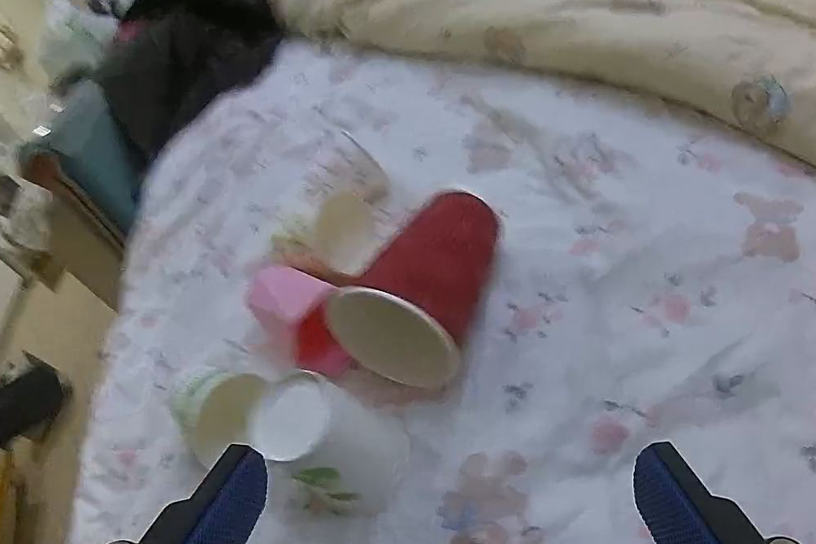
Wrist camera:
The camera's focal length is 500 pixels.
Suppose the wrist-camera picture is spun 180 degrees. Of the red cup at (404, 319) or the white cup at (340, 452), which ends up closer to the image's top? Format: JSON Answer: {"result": "the white cup"}
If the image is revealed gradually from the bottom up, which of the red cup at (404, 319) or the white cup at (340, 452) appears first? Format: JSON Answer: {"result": "the white cup"}
